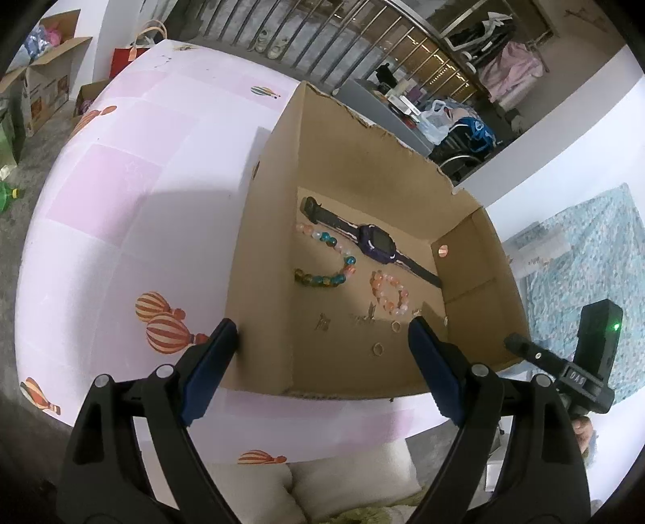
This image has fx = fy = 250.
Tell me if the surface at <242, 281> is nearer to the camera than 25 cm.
yes
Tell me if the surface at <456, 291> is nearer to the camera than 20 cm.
no
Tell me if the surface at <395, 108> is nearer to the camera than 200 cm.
yes
